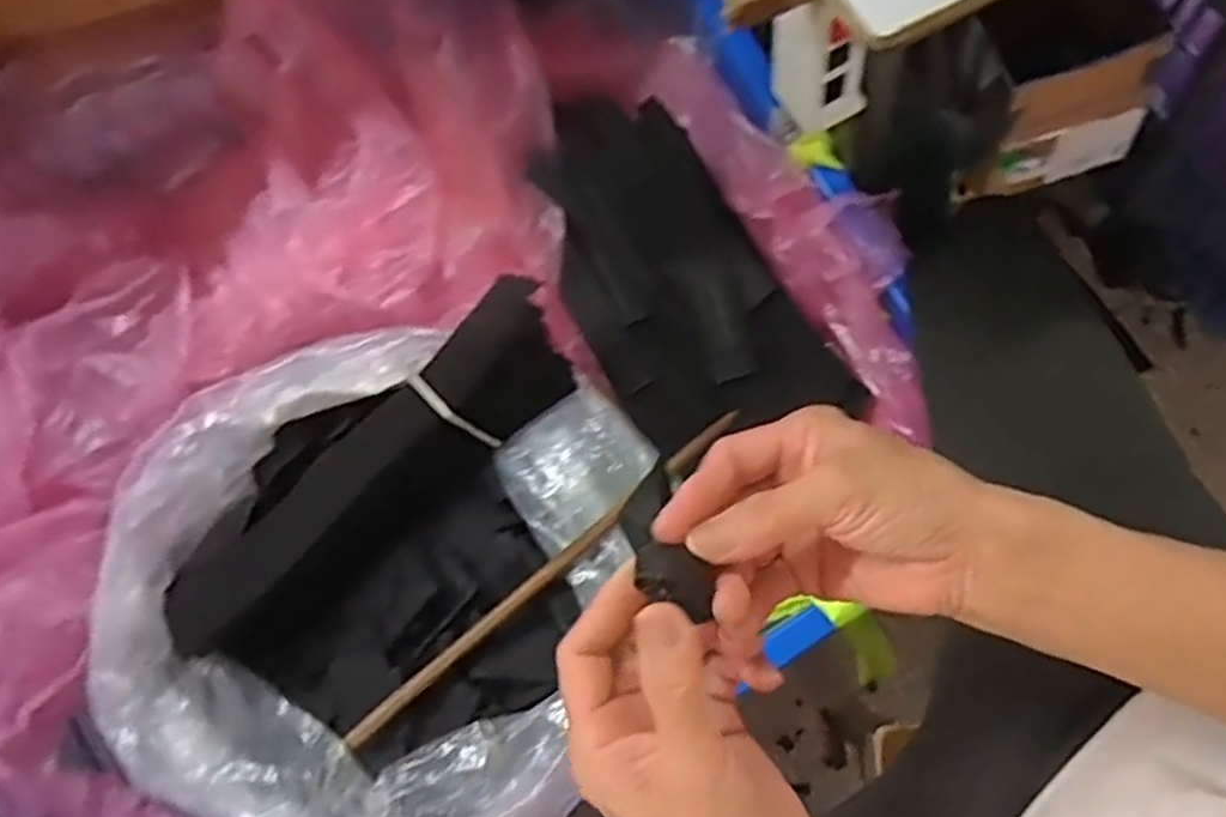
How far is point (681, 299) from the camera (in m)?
0.67
